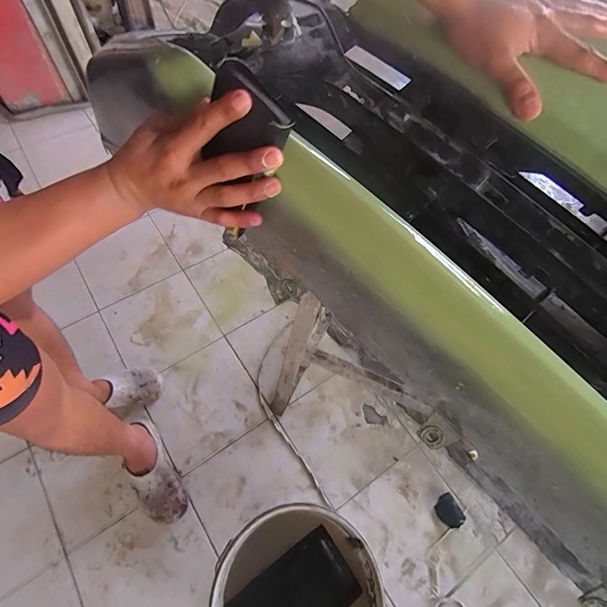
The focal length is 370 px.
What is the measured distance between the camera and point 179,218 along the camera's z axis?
141.5cm

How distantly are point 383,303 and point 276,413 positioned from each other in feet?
2.801

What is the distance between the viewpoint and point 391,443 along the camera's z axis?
1082mm

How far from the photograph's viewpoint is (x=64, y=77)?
1641 mm

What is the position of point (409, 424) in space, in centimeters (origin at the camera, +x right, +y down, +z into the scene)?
(32.2, 36.7, 110.8)

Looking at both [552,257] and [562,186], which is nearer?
[552,257]

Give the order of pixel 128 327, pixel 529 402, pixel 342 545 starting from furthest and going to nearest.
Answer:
pixel 128 327 → pixel 342 545 → pixel 529 402

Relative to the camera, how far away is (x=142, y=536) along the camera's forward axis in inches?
36.63

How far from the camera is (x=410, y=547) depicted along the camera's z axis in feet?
3.145

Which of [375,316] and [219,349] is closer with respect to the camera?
[375,316]

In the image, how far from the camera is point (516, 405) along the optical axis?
0.916ft

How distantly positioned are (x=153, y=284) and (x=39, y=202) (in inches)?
39.69

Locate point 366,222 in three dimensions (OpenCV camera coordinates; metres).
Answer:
(0.049, -0.063, 0.284)

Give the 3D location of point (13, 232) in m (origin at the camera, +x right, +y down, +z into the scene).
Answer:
(-0.250, -0.061, 0.314)

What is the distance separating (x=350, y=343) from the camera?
122.9 cm

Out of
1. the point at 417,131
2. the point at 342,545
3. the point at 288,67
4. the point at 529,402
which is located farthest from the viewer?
the point at 342,545

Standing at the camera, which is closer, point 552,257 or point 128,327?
point 552,257

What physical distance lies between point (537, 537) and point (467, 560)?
0.711 feet

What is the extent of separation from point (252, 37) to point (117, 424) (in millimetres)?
806

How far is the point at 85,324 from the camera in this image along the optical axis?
46.82 inches

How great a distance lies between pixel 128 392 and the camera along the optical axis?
40.90 inches

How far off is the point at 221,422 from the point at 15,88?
1.722 m

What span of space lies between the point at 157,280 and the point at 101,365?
0.335m
